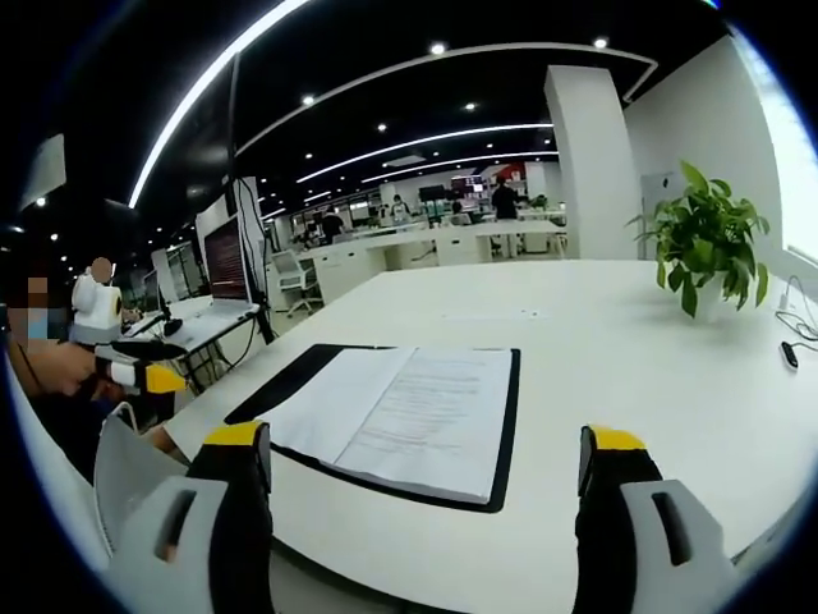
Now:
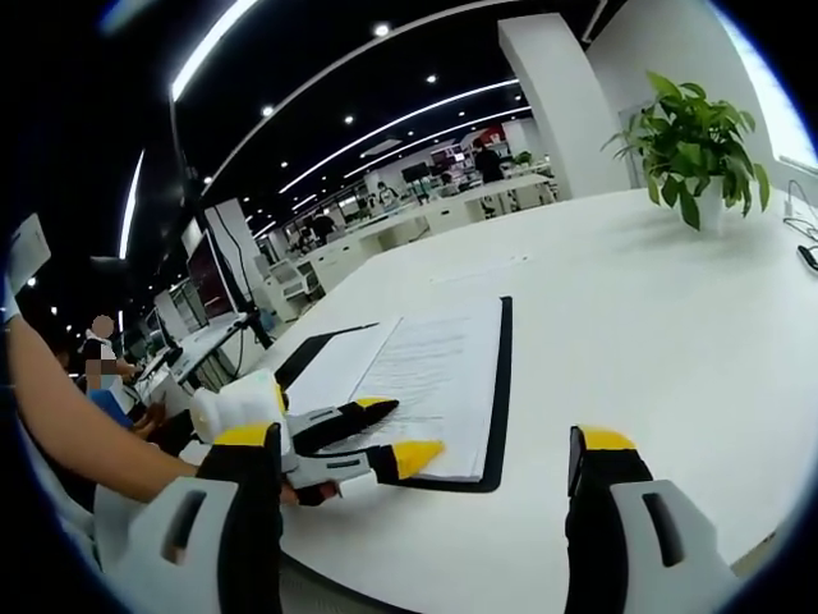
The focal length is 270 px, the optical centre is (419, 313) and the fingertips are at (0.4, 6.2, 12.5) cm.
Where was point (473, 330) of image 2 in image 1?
[486, 376]
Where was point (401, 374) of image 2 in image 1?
[417, 402]
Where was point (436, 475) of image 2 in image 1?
[448, 494]
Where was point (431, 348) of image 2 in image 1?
[446, 384]
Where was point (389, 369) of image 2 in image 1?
[405, 395]
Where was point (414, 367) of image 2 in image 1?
[430, 398]
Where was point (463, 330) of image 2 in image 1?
[477, 374]
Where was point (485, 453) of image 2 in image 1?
[492, 482]
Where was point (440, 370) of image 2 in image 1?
[454, 406]
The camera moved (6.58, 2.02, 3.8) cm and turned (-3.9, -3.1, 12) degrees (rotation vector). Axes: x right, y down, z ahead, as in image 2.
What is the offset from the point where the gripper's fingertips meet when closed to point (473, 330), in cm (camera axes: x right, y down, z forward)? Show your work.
Same point in image 1: (486, 376)
Lens distortion: too large to triangulate
Estimated depth ≈ 36.8 cm
Right of the camera ≈ 7.5 cm
Down from the camera ≈ 2.4 cm
Offset = (right, down, depth) − fingertips = (7.5, 2.4, 36.8) − (0.4, 6.2, 12.5) = (7.1, -3.8, 24.3) cm
Is that point where the fingertips would close? no
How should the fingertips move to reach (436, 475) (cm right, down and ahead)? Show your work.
Same point in image 1: (448, 494)
Lens distortion: too large to triangulate
Estimated depth ≈ 19.7 cm
Right of the camera ≈ 1.4 cm
Down from the camera ≈ 13.6 cm
Offset = (right, down, depth) − fingertips = (1.4, 13.6, 19.7) − (0.4, 6.2, 12.5) = (1.0, 7.4, 7.2) cm
Is that point where the fingertips would close? no
